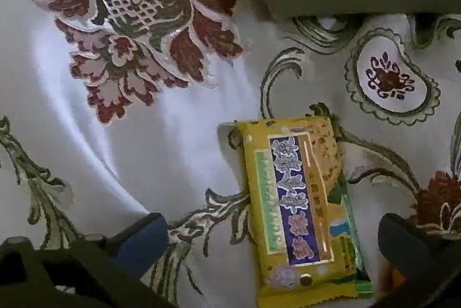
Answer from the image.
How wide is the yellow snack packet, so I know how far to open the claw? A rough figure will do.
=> Approximately 2 inches.
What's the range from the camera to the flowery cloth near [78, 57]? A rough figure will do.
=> Approximately 7 inches.
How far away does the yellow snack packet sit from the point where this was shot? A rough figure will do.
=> Approximately 7 inches.
